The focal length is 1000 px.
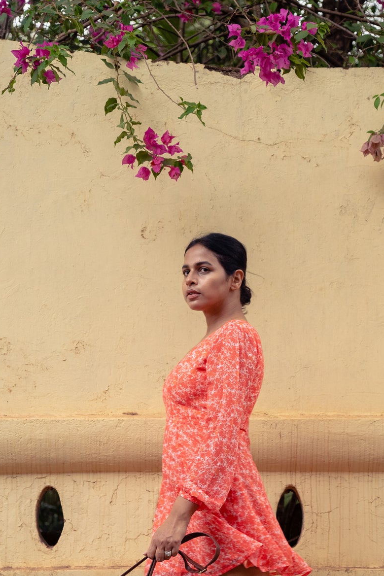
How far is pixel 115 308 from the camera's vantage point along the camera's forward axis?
3.70 metres

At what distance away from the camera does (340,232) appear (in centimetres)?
372

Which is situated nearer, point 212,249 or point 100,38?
point 212,249

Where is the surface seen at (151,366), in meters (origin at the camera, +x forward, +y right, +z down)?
(3.67, -0.15, 0.29)

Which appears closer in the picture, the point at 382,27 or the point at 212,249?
the point at 212,249

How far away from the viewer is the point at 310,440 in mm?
3540

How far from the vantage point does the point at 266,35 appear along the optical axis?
12.2 feet

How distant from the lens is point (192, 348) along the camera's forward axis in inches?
142

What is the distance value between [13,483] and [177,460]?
0.84m

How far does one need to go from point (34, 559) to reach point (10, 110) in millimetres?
1646

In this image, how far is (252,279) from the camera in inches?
146

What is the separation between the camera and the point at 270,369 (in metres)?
3.66

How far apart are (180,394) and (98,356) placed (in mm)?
647

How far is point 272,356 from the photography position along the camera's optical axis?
3.67 m

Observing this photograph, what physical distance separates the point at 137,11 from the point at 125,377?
1.38 metres

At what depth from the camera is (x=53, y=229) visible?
3.75 metres

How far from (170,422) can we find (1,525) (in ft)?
2.89

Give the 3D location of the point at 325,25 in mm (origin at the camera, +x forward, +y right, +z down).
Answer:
(3790, 499, -976)

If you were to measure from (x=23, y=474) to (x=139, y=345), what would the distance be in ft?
2.04

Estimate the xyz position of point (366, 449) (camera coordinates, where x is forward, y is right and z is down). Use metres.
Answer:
(3.53, 0.62, 0.58)
